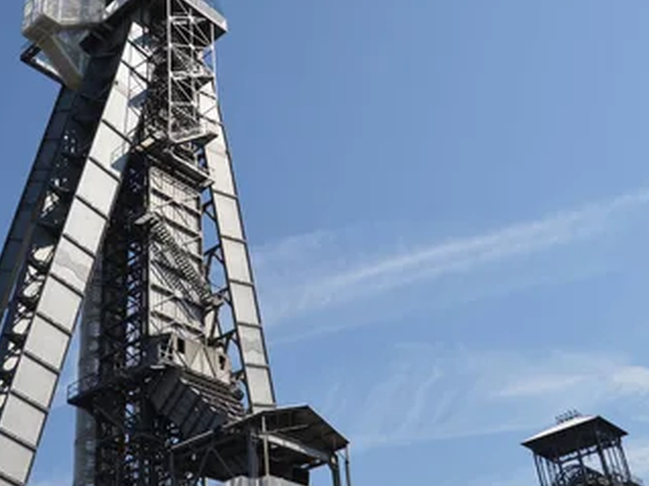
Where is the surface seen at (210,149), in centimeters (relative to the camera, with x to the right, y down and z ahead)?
(-468, -384, 3746)

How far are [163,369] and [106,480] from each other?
15.2ft

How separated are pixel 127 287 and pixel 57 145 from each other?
590 cm

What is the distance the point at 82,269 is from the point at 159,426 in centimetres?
632

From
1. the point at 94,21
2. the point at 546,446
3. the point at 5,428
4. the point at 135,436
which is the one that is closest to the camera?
the point at 5,428

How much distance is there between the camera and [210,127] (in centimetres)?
3626

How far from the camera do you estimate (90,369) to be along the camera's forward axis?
3331cm

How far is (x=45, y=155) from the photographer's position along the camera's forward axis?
3304 cm

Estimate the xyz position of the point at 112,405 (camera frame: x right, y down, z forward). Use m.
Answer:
(-7.53, 5.81, 32.14)

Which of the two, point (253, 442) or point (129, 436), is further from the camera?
point (129, 436)

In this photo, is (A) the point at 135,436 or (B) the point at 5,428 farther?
(A) the point at 135,436

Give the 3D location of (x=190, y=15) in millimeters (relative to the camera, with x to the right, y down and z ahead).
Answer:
(-5482, -9304, 37227)

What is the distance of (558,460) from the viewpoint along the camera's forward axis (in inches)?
2258

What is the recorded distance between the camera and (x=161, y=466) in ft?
100

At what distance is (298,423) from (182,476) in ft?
15.9

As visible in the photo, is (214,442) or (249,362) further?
(249,362)

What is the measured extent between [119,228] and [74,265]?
22.4ft

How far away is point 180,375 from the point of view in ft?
99.7

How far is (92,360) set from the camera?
33.4m

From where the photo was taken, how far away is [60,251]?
93.3 feet

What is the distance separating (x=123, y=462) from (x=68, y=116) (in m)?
12.9

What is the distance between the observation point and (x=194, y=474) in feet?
95.0

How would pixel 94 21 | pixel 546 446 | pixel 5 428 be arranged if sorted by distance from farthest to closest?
pixel 546 446, pixel 94 21, pixel 5 428
